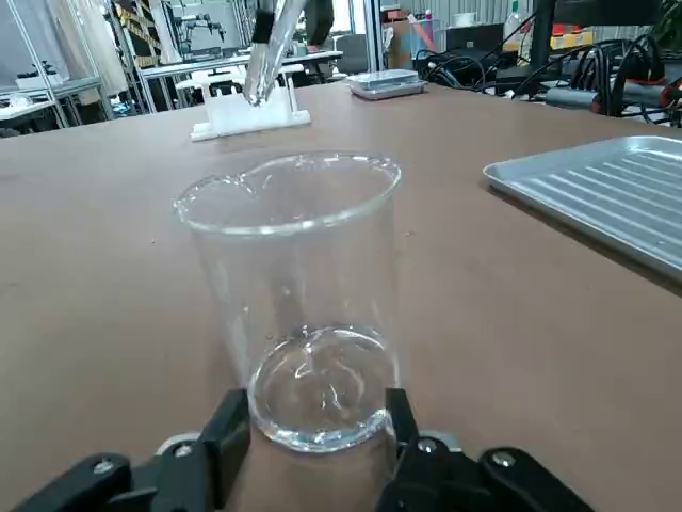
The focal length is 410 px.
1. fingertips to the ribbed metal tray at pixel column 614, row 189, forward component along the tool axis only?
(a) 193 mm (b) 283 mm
a
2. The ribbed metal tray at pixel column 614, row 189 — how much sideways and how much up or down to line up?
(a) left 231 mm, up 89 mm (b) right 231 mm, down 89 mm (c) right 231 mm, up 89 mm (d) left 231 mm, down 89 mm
c
